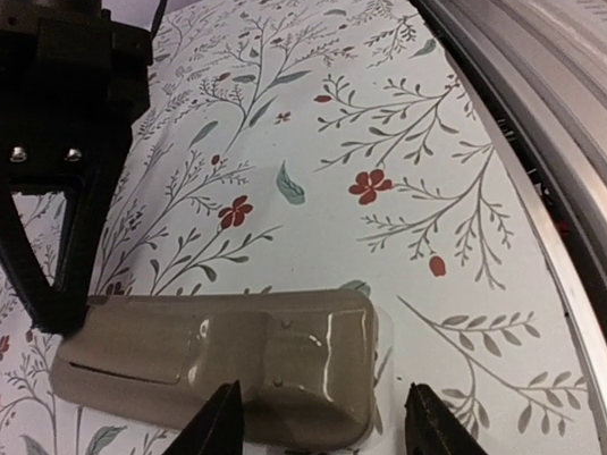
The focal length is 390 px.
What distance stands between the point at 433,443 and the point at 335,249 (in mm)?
87

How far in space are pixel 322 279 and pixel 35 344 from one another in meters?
0.161

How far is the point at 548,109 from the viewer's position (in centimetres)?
15.3

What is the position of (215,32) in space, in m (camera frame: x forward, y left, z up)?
(0.371, 0.097, 0.207)

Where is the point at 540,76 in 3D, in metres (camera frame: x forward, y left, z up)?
(0.167, -0.126, 0.079)

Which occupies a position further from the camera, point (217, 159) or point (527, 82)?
point (217, 159)

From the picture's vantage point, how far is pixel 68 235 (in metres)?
0.120

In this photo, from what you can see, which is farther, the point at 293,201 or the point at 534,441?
the point at 293,201

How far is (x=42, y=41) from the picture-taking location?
88mm

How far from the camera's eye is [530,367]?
3.76 inches

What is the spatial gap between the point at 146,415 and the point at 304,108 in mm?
174

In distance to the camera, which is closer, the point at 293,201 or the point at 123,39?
the point at 123,39

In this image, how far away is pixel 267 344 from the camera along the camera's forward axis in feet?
0.348

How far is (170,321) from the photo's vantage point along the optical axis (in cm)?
12.1

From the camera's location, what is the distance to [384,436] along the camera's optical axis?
0.099 m

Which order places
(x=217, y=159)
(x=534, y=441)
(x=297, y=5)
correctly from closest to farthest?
(x=534, y=441)
(x=217, y=159)
(x=297, y=5)

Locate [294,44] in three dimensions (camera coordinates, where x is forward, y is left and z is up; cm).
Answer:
(27.7, 0.8, 14.1)

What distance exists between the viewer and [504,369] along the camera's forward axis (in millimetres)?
98

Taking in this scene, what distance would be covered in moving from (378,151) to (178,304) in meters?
0.108

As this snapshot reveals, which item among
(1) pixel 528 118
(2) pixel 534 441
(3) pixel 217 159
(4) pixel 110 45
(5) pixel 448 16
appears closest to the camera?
(2) pixel 534 441

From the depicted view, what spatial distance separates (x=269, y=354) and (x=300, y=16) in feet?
1.032

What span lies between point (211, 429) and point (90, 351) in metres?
0.075

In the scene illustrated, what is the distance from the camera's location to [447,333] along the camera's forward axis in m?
0.112
